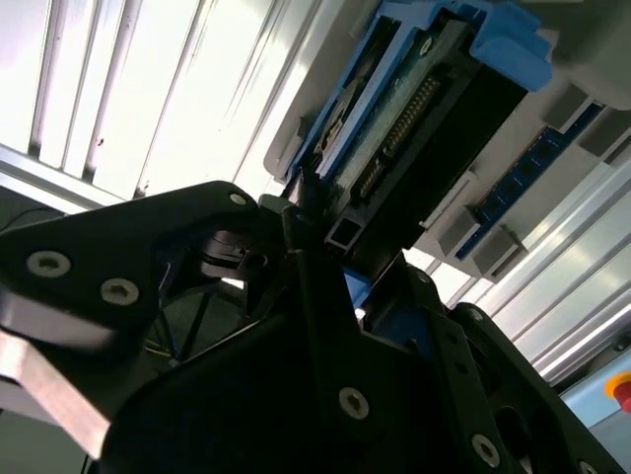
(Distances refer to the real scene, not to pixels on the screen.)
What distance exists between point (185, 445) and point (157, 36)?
0.261 m

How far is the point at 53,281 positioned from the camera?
6.3cm

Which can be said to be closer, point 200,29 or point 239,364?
point 239,364

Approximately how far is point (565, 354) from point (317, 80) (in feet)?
1.164

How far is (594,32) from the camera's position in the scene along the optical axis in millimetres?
114

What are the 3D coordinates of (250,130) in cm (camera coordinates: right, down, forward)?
(-4.5, -7.4, 27.8)

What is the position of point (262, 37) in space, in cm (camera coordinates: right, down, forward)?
(-3.2, -12.5, 24.6)

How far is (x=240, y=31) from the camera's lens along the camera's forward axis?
0.244m

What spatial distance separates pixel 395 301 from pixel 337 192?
0.039 meters

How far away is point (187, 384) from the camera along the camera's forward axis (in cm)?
6.2

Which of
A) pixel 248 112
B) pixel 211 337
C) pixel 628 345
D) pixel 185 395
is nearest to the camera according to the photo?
pixel 185 395

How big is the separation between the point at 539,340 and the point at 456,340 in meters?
0.346

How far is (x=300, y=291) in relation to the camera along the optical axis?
8.5 cm

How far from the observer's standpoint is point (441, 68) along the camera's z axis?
0.095 meters

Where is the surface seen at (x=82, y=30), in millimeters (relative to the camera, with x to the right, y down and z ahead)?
(-148, -131, 247)

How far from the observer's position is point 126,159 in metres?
0.292

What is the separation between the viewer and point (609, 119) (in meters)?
0.250

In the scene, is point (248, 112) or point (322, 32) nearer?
point (322, 32)

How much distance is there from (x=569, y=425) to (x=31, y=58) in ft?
1.109

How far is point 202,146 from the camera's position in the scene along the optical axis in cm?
28.5

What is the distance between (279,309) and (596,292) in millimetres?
363

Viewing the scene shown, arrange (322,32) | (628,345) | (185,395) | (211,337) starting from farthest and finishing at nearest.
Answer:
(211,337) → (628,345) → (322,32) → (185,395)

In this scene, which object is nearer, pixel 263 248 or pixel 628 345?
pixel 263 248
